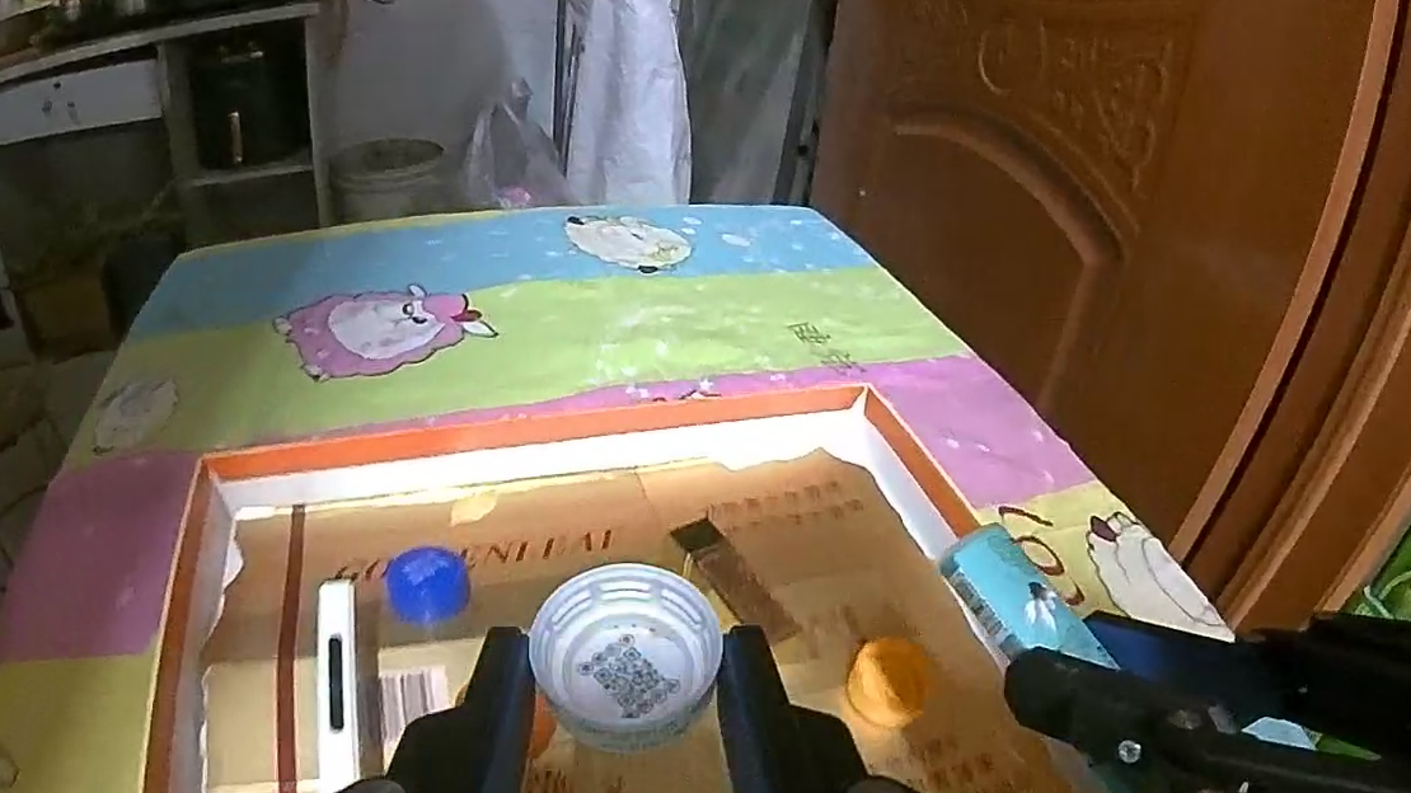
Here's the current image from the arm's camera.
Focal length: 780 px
Query: Please work out how wide the blue cap is. Measure in inches.
Result: 1.2 inches
Query: How far back from the lens is the blue cap?
a) 1.1 inches
b) 4.9 inches
c) 10.4 inches
d) 2.3 inches
Result: c) 10.4 inches
